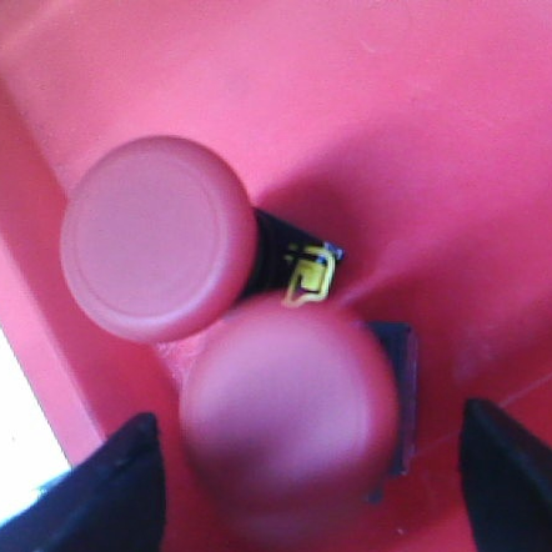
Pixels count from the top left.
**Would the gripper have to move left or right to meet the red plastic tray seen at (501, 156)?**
right

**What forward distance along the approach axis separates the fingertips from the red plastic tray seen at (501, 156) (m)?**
0.076

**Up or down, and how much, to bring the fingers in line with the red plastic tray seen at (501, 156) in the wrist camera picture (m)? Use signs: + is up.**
0.044

